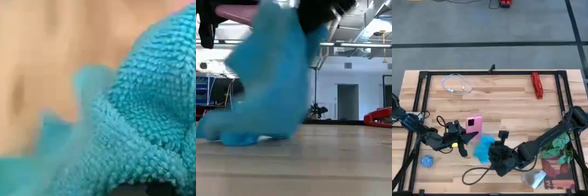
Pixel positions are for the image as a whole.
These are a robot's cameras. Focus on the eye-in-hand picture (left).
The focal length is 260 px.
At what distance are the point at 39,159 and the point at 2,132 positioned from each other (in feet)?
0.125

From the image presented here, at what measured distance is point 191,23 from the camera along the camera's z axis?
0.258 feet

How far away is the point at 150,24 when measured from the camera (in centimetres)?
38.2

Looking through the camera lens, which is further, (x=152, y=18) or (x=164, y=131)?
(x=152, y=18)

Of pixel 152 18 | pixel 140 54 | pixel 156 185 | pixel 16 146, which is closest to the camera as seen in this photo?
pixel 156 185

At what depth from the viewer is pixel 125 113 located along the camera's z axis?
0.277 feet

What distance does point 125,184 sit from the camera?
65 mm

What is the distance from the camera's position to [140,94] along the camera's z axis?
0.272 ft

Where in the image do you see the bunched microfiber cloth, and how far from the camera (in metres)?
[179, 111], 0.078 metres

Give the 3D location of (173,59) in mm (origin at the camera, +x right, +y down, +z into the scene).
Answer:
(23, -12, 77)

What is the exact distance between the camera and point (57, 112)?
0.260m

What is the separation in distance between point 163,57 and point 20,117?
7.60 inches

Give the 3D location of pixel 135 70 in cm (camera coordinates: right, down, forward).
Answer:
(1.3, -0.9, 8.4)

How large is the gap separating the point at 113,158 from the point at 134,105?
1.9 centimetres

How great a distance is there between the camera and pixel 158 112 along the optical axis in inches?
3.20

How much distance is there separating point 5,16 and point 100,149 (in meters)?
0.275

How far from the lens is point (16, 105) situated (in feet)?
0.832

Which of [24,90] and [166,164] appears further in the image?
[24,90]
